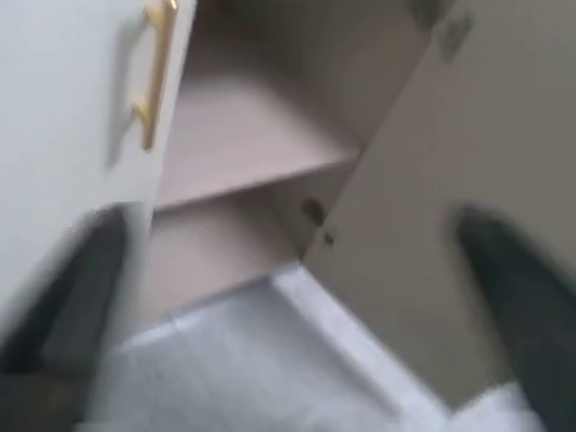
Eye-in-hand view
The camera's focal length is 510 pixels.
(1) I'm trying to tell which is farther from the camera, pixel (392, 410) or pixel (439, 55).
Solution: pixel (392, 410)
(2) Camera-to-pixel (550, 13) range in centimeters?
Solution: 57.4
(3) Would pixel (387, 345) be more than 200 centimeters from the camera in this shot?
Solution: Nope
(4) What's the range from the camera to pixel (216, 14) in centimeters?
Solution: 96.5
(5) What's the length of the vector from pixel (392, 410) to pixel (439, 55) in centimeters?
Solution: 71.2
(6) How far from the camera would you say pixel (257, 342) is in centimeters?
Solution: 99.5
